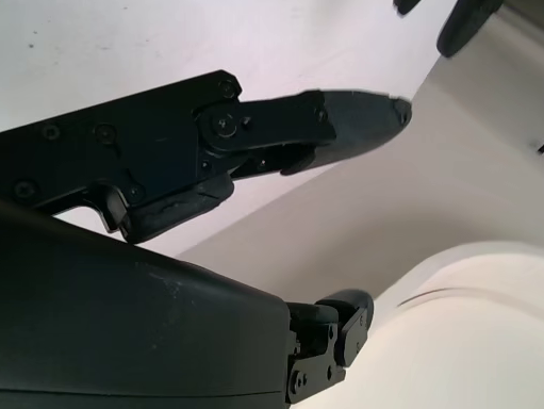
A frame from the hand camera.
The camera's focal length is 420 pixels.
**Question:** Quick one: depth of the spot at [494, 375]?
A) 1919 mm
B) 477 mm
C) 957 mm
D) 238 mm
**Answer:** C) 957 mm

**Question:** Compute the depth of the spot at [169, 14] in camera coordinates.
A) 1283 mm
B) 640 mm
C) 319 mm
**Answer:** C) 319 mm

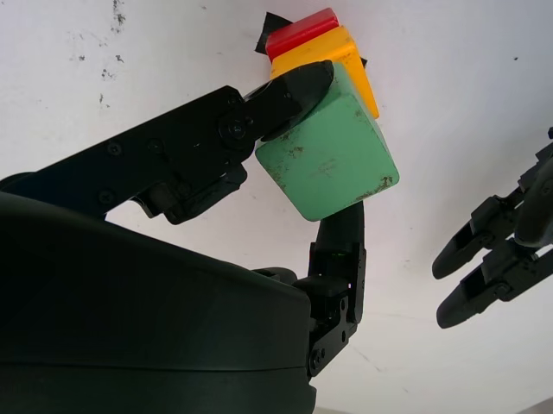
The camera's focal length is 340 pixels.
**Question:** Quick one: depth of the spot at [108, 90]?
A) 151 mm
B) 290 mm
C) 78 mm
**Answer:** B) 290 mm

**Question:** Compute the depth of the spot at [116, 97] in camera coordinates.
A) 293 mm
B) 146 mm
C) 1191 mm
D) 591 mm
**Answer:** A) 293 mm

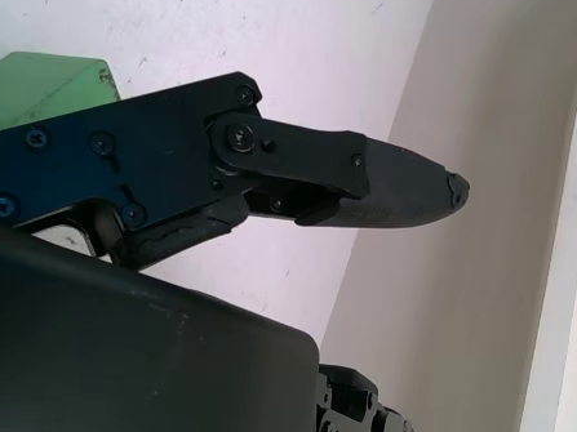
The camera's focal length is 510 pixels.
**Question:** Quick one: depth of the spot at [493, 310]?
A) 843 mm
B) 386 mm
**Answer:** A) 843 mm

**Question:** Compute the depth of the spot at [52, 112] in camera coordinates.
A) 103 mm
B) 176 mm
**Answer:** B) 176 mm

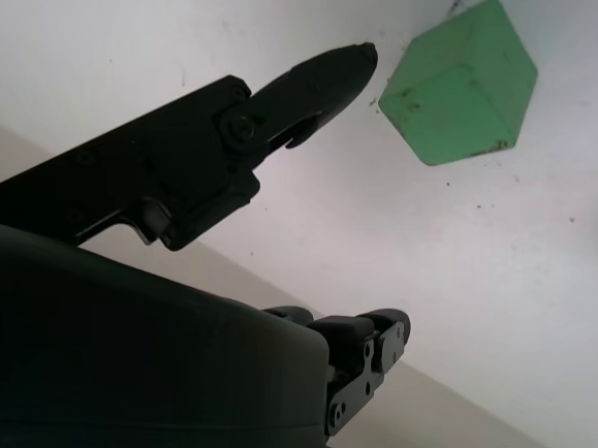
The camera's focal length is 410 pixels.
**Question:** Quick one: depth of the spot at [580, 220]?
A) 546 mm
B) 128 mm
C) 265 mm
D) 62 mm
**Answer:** C) 265 mm

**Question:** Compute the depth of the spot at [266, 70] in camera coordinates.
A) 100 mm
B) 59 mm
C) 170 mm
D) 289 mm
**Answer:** D) 289 mm

